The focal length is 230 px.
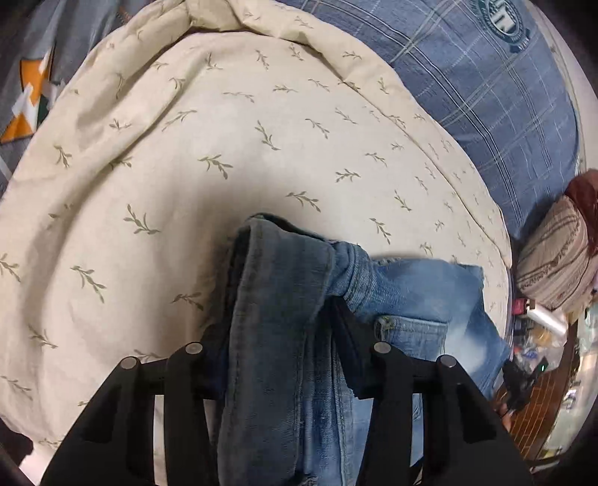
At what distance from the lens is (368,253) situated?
170 mm

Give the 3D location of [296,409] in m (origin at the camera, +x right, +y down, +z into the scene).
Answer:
(0.002, 0.074, 0.085)

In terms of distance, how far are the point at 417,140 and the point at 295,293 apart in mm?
278

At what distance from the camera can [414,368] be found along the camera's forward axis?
6.8 cm

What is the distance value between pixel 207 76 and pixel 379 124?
189 millimetres

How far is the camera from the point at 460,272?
184mm

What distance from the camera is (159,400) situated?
97 millimetres

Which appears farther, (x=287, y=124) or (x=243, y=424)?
(x=287, y=124)

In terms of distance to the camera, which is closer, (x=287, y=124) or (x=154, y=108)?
(x=154, y=108)

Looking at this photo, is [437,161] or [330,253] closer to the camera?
[330,253]

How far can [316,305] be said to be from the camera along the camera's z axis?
101mm

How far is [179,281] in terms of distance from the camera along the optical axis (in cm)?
11.3

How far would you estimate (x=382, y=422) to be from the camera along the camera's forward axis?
0.146 feet

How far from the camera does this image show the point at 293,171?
158mm

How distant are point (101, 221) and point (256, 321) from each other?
105 millimetres

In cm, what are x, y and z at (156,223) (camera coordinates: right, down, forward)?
(-7.6, -1.3, 11.3)

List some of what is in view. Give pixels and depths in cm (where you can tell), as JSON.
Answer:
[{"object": "blue denim pants", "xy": [284, 299], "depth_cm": 9.7}, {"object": "back pocket", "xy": [411, 329], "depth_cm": 13.6}, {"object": "cream leaf-print quilt", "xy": [187, 157], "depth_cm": 12.8}, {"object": "striped bag", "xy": [553, 262]}, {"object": "blue plaid pillow", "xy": [486, 86]}]

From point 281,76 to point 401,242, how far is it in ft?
0.644
